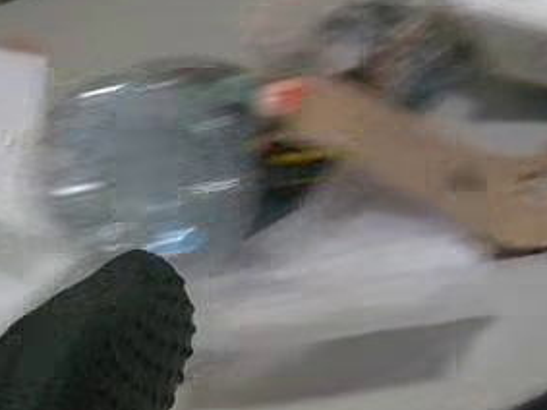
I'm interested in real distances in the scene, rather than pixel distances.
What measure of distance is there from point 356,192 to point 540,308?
65 mm

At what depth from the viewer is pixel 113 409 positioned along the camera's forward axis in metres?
0.079

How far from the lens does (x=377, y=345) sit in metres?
0.191

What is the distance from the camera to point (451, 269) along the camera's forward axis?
0.203m

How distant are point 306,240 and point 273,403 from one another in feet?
0.155

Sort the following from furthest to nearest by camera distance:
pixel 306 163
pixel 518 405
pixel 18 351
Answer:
pixel 306 163 → pixel 518 405 → pixel 18 351

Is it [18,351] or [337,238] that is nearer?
[18,351]

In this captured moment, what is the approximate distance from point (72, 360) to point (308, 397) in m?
0.132

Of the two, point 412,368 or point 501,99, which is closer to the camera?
point 412,368

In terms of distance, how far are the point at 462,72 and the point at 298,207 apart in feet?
0.327

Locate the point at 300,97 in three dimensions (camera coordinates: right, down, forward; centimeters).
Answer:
(0.9, -3.4, 25.3)

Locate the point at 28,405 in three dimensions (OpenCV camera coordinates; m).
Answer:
(-0.020, 0.017, 0.068)

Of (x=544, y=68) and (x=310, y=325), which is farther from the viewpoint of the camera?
(x=544, y=68)

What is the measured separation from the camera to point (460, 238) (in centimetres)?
21.3

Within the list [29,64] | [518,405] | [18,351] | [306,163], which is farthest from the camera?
[29,64]

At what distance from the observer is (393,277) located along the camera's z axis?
20.1cm

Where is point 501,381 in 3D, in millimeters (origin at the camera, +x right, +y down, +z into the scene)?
(55, 43, 184)

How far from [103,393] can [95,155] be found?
0.167m

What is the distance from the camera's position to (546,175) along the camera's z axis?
241mm

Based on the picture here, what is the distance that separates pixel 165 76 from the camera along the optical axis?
25.3 cm

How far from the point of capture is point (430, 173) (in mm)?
229

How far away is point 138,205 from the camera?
0.231 m

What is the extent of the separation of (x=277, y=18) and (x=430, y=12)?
5.8 cm
